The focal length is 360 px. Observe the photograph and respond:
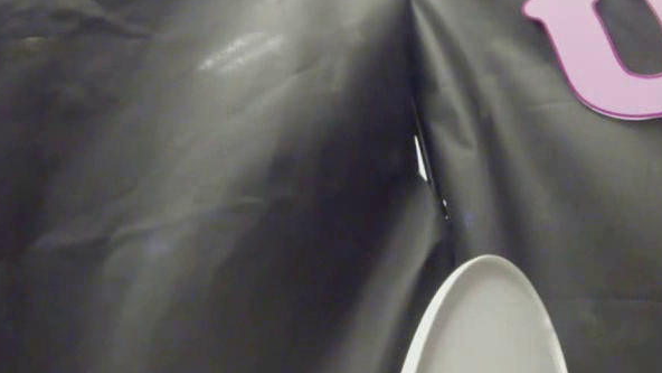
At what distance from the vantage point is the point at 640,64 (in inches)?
14.09

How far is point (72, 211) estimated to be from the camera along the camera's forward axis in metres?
0.250

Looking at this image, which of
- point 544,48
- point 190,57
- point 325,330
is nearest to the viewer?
point 325,330

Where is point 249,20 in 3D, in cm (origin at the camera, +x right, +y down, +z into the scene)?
(-11.8, -26.3, 43.9)

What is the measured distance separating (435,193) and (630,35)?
0.450 metres

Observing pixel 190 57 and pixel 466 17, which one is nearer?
pixel 190 57

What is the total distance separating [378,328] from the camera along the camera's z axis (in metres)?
0.320

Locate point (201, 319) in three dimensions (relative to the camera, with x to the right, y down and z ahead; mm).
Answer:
(-107, 117, 256)

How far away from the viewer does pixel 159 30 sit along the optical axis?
370mm

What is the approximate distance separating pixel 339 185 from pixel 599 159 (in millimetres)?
368

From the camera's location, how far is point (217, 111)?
35.1 centimetres

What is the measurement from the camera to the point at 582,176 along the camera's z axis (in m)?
0.419

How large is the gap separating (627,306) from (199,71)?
63.8 cm

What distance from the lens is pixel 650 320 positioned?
30.3 centimetres

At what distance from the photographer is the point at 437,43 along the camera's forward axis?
1.909 feet

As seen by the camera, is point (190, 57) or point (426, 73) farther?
point (426, 73)

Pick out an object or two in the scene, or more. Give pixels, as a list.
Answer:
- white toilet lid (493, 345)

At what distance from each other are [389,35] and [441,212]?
0.344 metres
